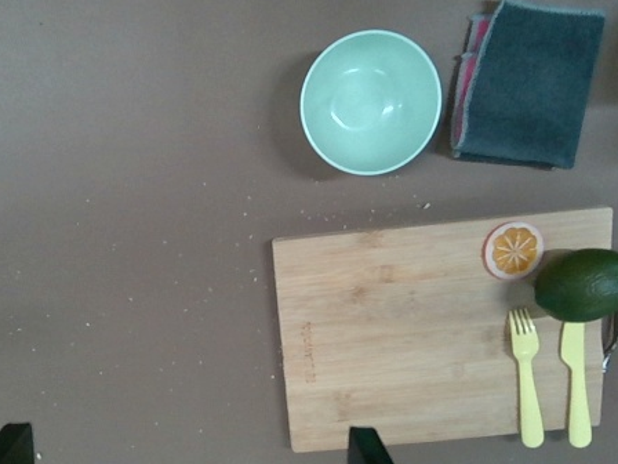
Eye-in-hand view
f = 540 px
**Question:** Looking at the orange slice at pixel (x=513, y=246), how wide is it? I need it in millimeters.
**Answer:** approx. 58 millimeters

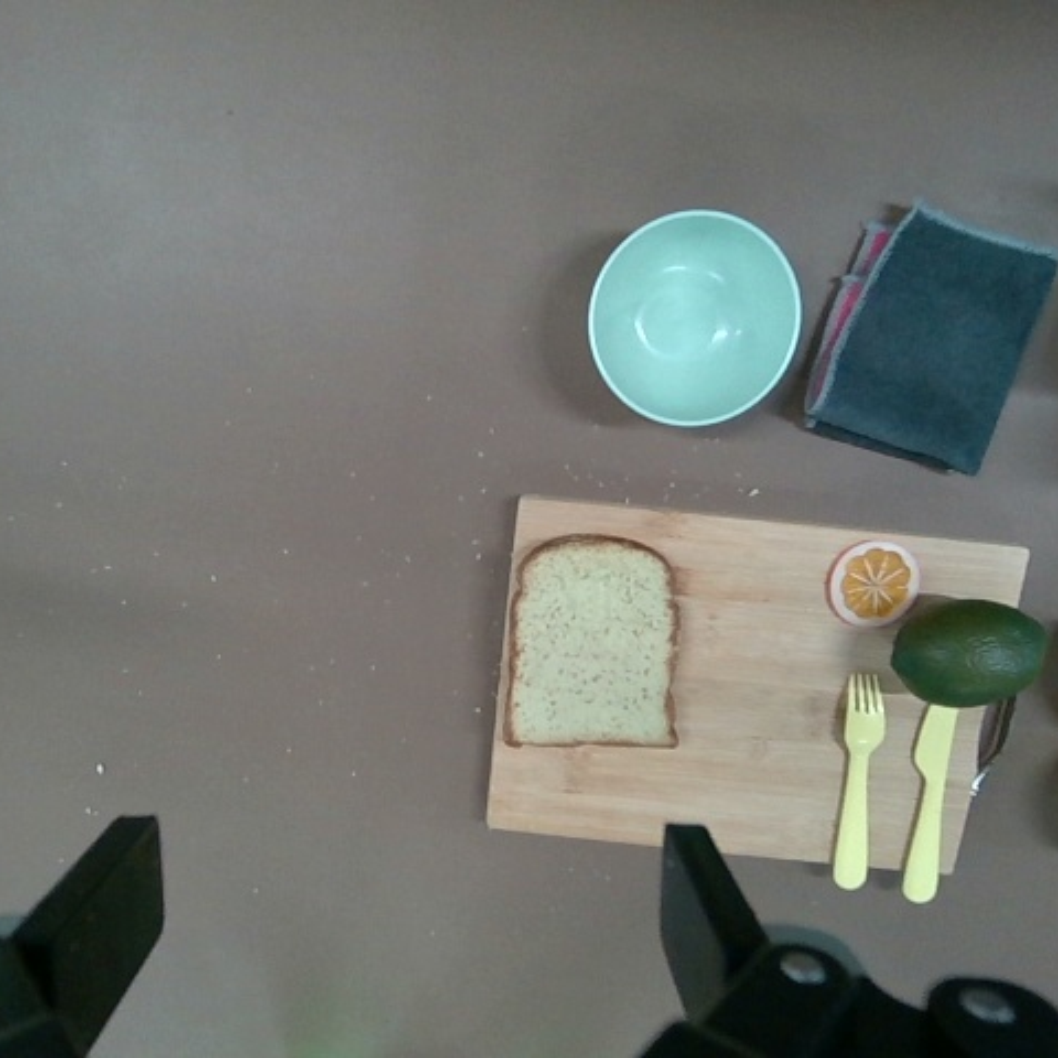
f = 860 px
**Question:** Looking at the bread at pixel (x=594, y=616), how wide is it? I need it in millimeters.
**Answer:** approx. 107 millimeters

